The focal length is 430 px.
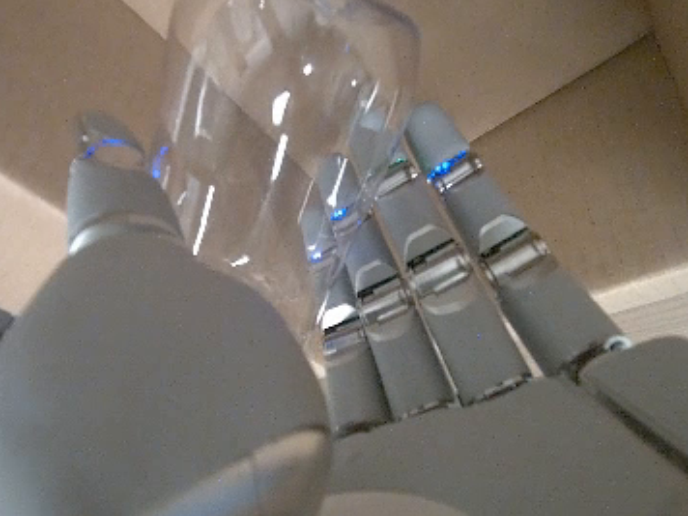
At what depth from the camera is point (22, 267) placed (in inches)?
7.97

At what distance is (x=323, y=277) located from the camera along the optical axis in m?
0.120

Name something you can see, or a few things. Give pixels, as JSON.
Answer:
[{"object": "bottle", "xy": [275, 114]}]

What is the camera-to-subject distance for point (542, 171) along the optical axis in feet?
0.802

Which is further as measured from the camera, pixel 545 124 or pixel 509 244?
pixel 545 124

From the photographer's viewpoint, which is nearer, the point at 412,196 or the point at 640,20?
the point at 412,196

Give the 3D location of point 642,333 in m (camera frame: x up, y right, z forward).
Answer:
(-0.074, 0.306, 0.458)

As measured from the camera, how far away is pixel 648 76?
0.755 feet

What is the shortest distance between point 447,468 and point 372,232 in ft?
0.255

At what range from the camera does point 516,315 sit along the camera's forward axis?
0.333 feet

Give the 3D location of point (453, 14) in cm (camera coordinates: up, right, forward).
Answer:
(11.5, 5.6, 23.9)

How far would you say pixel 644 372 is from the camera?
0.226ft

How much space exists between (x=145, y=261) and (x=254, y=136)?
0.179ft

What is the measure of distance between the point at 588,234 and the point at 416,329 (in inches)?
5.44

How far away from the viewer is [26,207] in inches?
6.83

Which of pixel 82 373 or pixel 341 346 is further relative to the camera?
pixel 341 346

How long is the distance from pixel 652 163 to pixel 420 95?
125 mm

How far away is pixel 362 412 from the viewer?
11.0 cm
